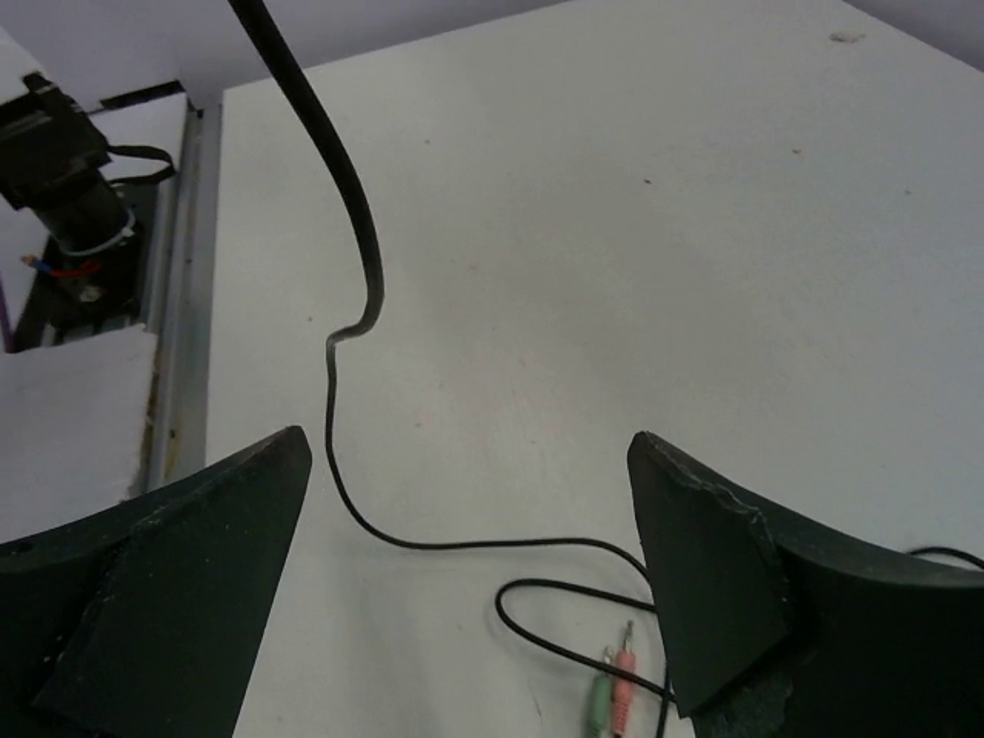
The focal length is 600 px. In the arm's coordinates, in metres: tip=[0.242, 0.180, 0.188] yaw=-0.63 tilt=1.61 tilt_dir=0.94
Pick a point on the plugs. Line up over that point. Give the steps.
Plugs: at (621, 695)
Going straight down, the gripper lands at: (515, 658)
Offset right in the image ≈ 0.047 m
Offset up in the image ≈ -0.018 m
Image right, in the arm's axes = (cos(yaw), sin(yaw)) = (cos(-0.63), sin(-0.63)) = (0.808, -0.589)
Image up, in the arm's axes = (-sin(yaw), cos(yaw)) = (0.589, 0.808)
Move = offset right × image right + offset up × image up = 0.047 × (0.808, -0.589) + (-0.018) × (0.589, 0.808) = (0.027, -0.042) m
Goal = tip + move = (0.242, 0.180) + (0.027, -0.042) = (0.269, 0.138) m
Length of the move = √(0.027² + (-0.042)²) = 0.050 m
Lined up before the move (within 0.02 m)? 0.050 ≥ 0.02, so no
